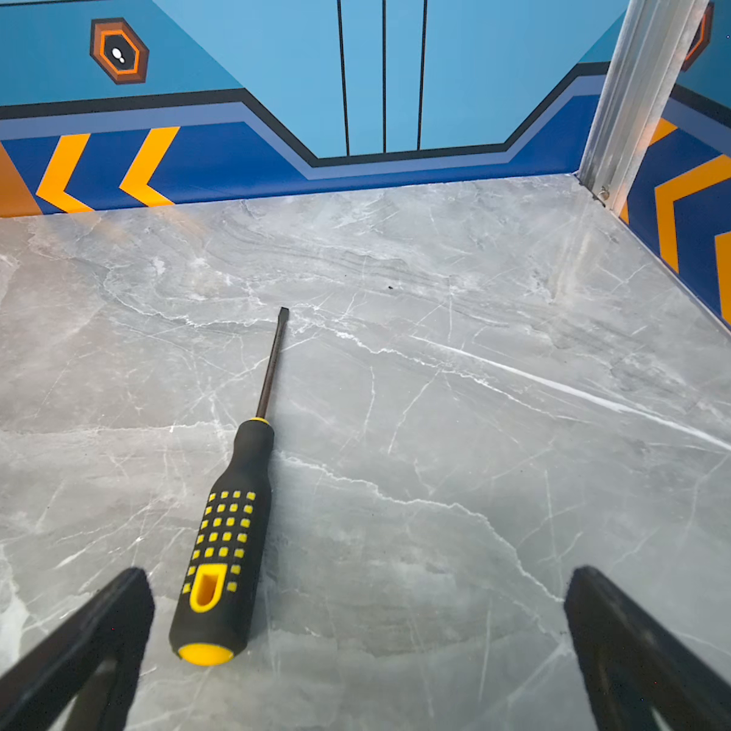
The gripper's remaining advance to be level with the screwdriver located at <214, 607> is 0.027 metres.
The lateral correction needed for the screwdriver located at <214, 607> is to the left.
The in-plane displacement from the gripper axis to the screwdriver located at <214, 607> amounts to 0.051 metres to the left and 0.047 metres down.
